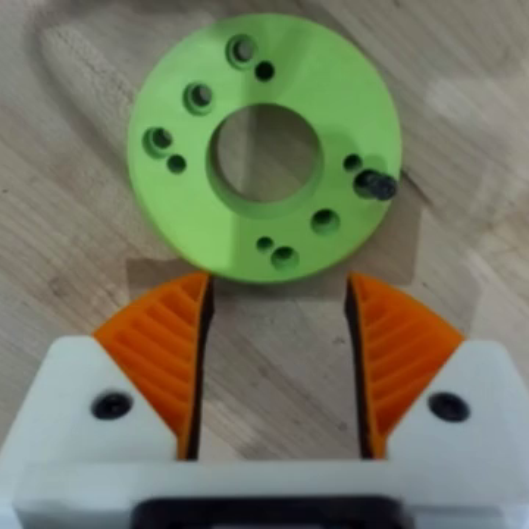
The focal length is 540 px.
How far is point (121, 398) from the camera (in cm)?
11.8
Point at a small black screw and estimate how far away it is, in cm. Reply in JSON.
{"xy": [378, 185], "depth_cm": 17.1}
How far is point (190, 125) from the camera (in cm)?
16.6
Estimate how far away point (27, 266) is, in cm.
20.8
